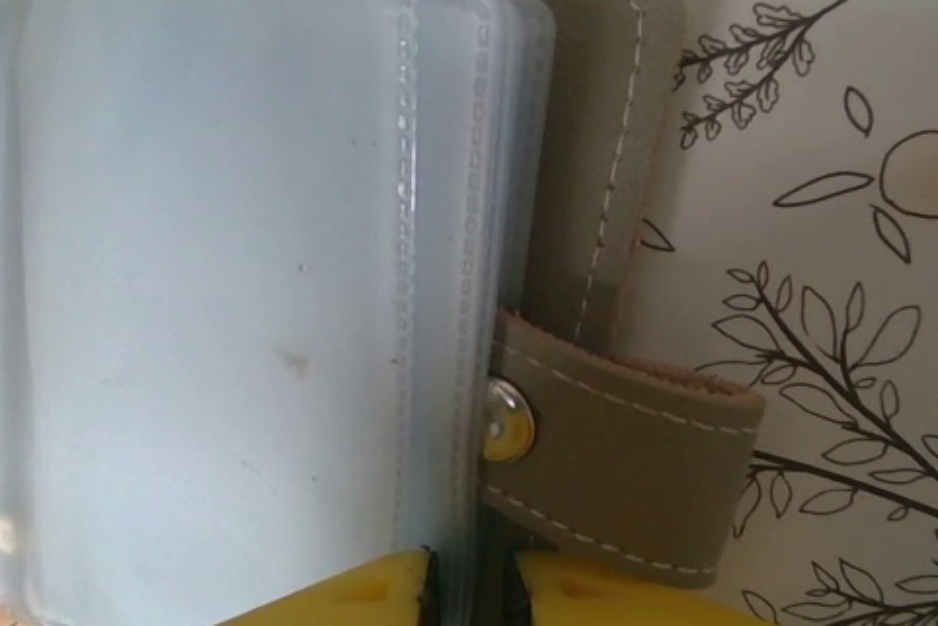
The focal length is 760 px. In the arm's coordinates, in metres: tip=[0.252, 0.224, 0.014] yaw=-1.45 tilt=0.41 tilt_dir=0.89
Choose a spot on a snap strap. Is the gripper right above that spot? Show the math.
Snap strap: at (617, 451)
Going straight down, the gripper lands at: (475, 584)
Offset right in the picture ≈ 0.018 m
Offset up in the picture ≈ 0.021 m
Picture right, in the arm's axes = (cos(yaw), sin(yaw)) = (cos(-1.45), sin(-1.45)) = (0.121, -0.993)
Picture up, in the arm's axes = (-sin(yaw), cos(yaw)) = (0.993, 0.121)
Move = offset right × picture right + offset up × picture up = 0.018 × (0.121, -0.993) + 0.021 × (0.993, 0.121) = (0.023, -0.015) m
Goal = tip + move = (0.252, 0.224) + (0.023, -0.015) = (0.275, 0.209) m
Length of the move = √(0.023² + (-0.015)²) = 0.027 m
Lined up (within 0.02 m)? 0.027 ≥ 0.02, so no
